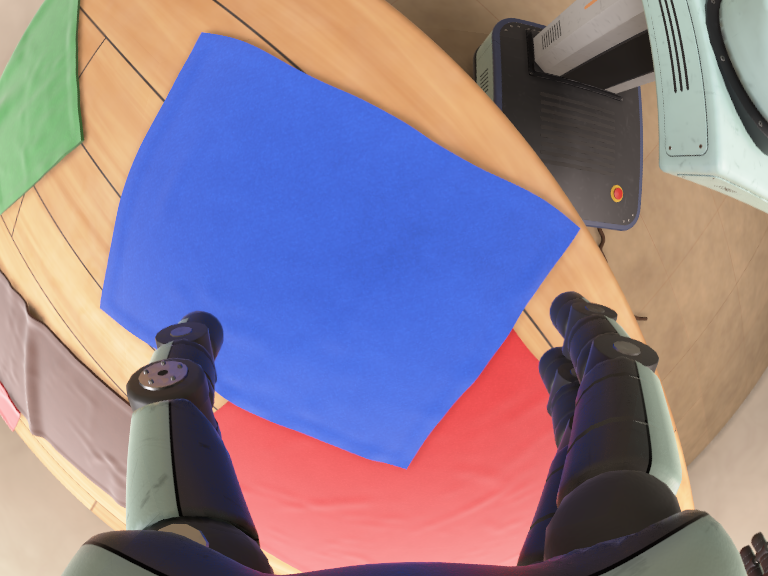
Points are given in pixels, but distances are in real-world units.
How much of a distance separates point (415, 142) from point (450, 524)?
45.8 centimetres

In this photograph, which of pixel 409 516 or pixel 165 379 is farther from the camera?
pixel 409 516

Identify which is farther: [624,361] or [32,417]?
[32,417]

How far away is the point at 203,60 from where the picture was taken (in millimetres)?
212

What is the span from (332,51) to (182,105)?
0.138 metres

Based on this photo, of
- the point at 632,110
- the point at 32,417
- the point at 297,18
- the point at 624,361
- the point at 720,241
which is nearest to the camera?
the point at 624,361

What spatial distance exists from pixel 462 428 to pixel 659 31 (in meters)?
0.450

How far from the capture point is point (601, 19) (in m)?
0.356

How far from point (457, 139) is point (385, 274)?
12.4 cm

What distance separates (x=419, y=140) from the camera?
237 mm

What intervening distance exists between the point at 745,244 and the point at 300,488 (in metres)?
2.240

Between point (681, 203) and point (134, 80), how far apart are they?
1.700 metres

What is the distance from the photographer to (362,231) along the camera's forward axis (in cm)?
25.9

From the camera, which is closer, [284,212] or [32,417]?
[284,212]

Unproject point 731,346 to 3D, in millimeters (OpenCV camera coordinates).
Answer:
(2105, 354, 1201)

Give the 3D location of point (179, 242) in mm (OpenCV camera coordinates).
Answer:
(-183, -41, 257)

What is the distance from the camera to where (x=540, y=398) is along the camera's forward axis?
12.20 inches

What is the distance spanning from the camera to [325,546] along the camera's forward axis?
382mm

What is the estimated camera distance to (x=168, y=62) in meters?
0.213

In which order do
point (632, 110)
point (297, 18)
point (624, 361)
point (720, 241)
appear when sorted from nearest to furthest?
point (624, 361) < point (297, 18) < point (632, 110) < point (720, 241)

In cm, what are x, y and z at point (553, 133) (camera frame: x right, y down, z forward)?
(42.2, -38.4, 69.3)

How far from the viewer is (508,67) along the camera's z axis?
0.647 metres

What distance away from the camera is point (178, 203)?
247 millimetres
